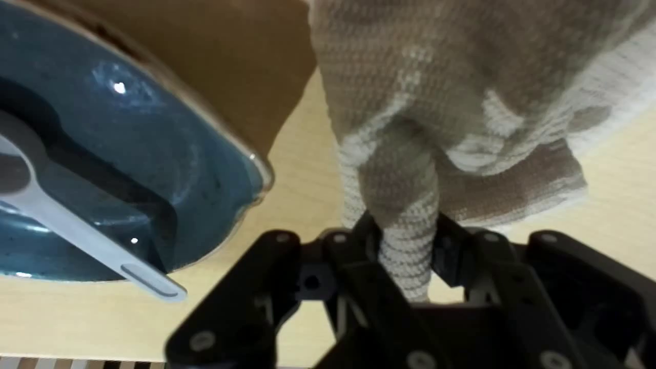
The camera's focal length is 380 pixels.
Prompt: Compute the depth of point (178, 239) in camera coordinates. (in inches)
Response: Maybe 9.2 inches.

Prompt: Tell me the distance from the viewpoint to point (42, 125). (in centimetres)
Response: Its depth is about 17.2 centimetres.

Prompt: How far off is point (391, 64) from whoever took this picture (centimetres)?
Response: It's 12.7 centimetres away.

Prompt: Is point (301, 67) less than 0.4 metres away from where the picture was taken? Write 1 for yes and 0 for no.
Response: 1

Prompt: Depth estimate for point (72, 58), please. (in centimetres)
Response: Point (72, 58) sits about 14.7 centimetres away.

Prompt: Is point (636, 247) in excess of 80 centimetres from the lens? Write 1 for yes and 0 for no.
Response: 0

